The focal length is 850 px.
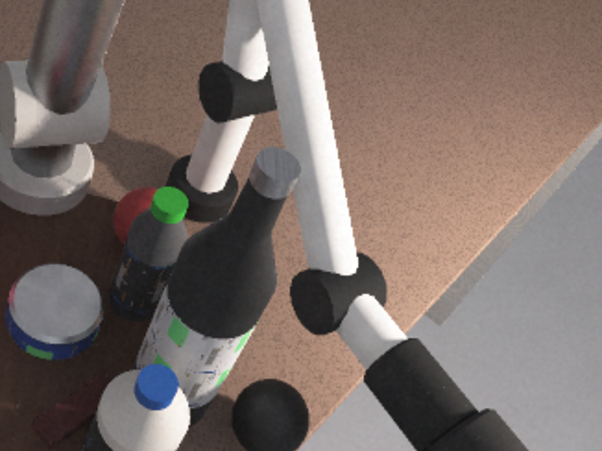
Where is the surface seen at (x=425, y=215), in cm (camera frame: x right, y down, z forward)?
(14.5, -1.3, 103.1)

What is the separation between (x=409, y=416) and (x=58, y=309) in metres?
0.306

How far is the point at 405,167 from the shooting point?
1.076 m

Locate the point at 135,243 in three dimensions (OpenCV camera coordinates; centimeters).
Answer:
(-14.2, 1.5, 71.7)

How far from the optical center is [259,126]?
1.030 meters

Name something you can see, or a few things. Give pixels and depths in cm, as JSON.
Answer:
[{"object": "bottle", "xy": [220, 285], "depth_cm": 59.4}]

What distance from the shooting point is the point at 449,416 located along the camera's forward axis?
67.8cm

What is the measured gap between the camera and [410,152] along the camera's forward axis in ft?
3.604

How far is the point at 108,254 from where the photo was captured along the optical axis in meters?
0.827

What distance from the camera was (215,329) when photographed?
2.034ft

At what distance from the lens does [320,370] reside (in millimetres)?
834

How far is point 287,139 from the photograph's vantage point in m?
0.725
